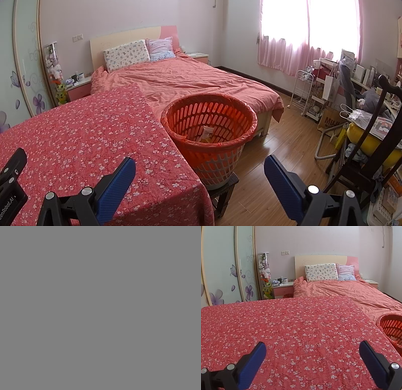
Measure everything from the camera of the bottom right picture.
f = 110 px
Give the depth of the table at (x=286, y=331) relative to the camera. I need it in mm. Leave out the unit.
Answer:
370
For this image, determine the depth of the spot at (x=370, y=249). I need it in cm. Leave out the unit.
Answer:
211.8
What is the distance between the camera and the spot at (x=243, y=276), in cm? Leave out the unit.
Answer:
165.6
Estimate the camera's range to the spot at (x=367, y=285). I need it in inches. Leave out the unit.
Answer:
70.4
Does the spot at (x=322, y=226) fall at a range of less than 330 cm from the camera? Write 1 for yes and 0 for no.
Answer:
1
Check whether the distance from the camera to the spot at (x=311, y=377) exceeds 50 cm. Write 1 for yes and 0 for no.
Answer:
0
